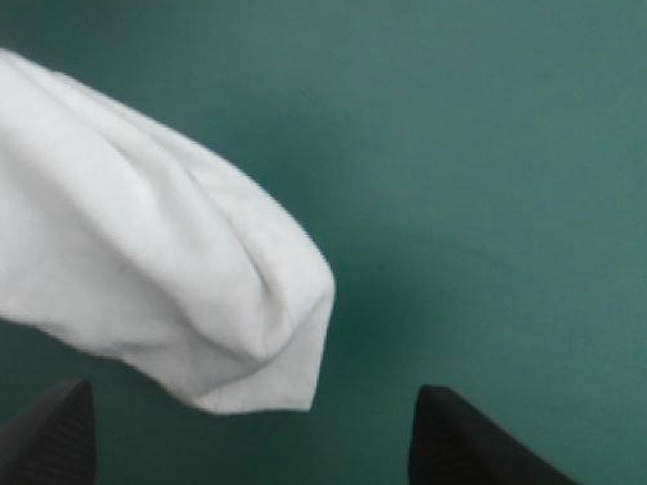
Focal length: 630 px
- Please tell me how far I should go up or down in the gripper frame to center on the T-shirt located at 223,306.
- Estimate: 0.6 inches up.
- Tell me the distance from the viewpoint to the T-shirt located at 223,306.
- About 5.6 inches from the camera.
